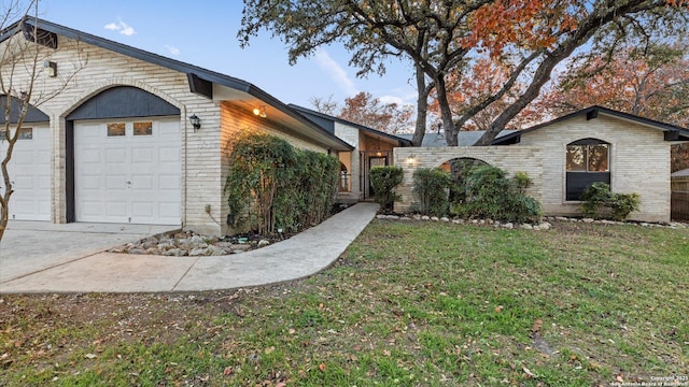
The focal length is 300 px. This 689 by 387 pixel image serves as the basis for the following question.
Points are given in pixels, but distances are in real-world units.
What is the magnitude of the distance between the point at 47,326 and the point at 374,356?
2757 millimetres

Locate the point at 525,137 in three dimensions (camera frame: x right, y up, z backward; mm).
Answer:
(6597, 2055, -11047)

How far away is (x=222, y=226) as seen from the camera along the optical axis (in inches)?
237

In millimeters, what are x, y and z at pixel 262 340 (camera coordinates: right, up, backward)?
(-660, -1177, -2434)

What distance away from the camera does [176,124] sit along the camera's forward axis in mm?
6340

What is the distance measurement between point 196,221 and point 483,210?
24.6 ft

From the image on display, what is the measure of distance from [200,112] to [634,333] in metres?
6.94

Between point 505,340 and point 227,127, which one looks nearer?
point 505,340

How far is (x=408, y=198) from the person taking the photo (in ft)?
32.8

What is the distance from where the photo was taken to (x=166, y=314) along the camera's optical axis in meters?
2.82

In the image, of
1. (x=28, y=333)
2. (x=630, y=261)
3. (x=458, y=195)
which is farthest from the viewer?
(x=458, y=195)

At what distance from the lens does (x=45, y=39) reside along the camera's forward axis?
6.34 metres

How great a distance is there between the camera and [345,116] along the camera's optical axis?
2833 cm

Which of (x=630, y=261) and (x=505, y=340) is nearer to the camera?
(x=505, y=340)

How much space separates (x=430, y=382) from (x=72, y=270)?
4362 millimetres

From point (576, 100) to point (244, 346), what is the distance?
2278 cm

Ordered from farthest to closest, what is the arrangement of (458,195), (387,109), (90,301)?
(387,109)
(458,195)
(90,301)

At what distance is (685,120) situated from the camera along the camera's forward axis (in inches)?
636

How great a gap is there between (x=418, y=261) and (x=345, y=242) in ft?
5.09

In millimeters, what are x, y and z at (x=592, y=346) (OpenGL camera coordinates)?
(2021, -1250, -2475)

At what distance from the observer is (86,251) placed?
467cm

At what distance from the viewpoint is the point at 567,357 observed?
2.31 m

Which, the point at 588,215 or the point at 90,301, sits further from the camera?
the point at 588,215
